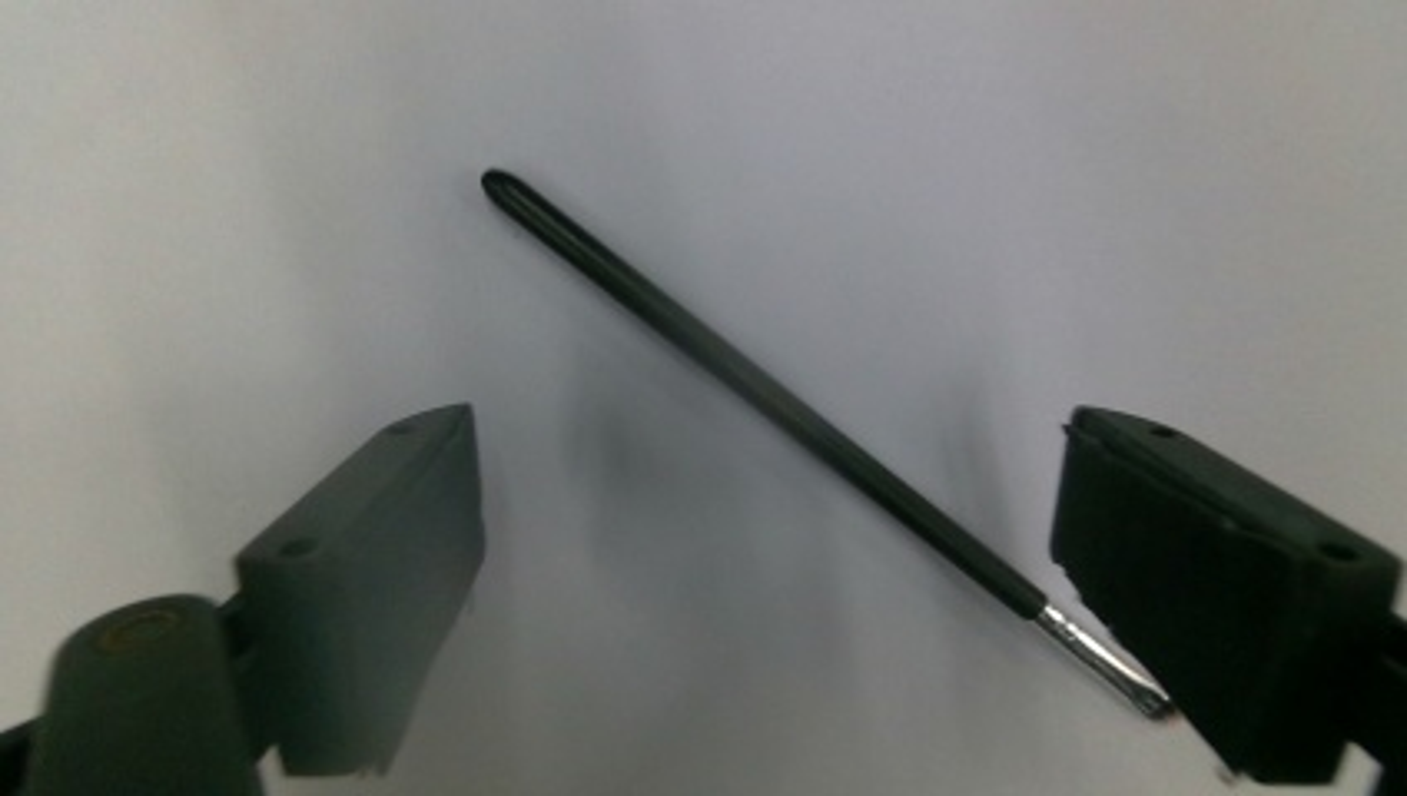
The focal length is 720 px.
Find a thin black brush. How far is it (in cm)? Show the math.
Pixel: (764, 399)
Edges: (485, 174), (1168, 711)
Span in pixels = √((1168 - 485)² + (711 - 174)²) = 869 px
True span ≈ 15.2 cm
Distance from the camera = focal length × true span / span in pixels = 720 × 15.2 / 869 = 12.6 cm
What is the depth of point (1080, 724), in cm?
13.1
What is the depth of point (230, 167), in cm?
11.2
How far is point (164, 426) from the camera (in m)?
0.117
